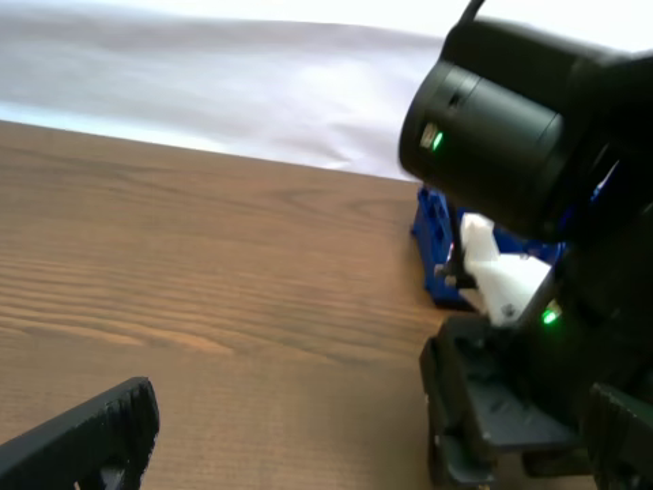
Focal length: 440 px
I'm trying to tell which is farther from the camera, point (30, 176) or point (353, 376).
point (30, 176)

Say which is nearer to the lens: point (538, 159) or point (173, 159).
point (538, 159)

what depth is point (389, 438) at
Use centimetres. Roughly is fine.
28 cm

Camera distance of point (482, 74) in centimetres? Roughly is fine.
14 cm

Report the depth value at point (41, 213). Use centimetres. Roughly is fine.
44 cm

